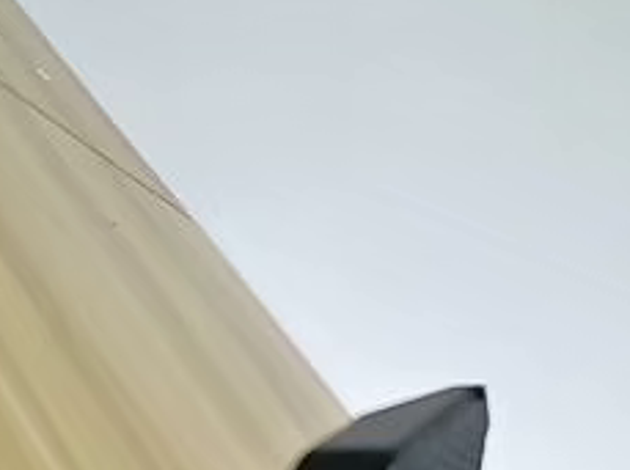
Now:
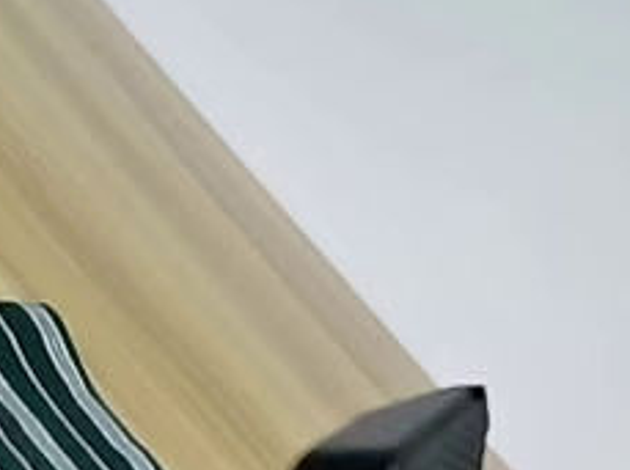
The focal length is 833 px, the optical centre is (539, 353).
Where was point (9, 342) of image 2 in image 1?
out of view
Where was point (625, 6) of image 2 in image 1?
out of view
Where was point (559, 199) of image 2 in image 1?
out of view
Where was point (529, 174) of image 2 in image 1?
[627, 456]
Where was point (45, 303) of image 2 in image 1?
out of view
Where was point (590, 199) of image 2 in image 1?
out of view
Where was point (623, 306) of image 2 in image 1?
out of view
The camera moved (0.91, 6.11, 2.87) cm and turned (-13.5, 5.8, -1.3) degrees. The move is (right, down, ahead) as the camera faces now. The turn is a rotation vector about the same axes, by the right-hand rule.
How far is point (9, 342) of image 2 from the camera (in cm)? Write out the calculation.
Same point in image 1: out of view, so can't triangulate
Estimated depth ≈ 30.9 cm
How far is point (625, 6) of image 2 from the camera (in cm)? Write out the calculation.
Same point in image 1: out of view, so can't triangulate
Estimated depth ≈ 59.6 cm
